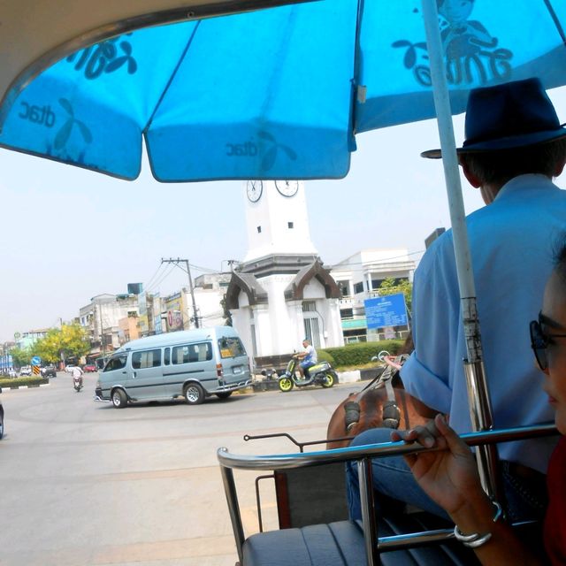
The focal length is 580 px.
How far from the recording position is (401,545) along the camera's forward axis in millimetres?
1198

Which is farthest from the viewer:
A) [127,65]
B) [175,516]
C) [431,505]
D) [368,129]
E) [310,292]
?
[310,292]

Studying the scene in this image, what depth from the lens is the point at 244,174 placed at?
266 cm

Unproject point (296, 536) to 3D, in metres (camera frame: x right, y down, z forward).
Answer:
(0.04, 0.70, 1.59)

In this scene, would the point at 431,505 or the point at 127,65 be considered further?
the point at 127,65

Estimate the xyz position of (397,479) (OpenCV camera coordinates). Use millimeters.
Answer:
(323, 555, 1639)

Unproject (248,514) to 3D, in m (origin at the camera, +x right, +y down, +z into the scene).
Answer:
(-0.31, 2.06, 5.16)

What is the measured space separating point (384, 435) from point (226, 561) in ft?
9.70

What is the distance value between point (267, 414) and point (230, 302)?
1582 cm

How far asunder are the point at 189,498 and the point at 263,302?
20907 millimetres

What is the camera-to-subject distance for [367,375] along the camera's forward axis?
20844mm

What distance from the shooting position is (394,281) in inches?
2094

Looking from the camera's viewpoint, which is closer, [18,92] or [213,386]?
[18,92]

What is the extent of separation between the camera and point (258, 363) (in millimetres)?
25906

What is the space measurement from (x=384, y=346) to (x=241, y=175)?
2327cm

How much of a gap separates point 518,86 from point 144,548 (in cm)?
437

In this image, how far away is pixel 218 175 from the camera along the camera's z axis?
260 cm

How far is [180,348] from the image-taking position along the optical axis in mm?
17297

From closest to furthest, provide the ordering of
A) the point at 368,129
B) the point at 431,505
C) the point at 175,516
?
the point at 431,505 < the point at 368,129 < the point at 175,516

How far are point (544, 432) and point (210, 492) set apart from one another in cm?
562

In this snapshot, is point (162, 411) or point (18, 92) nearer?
point (18, 92)

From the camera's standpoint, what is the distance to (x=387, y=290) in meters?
43.5

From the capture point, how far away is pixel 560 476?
106 centimetres
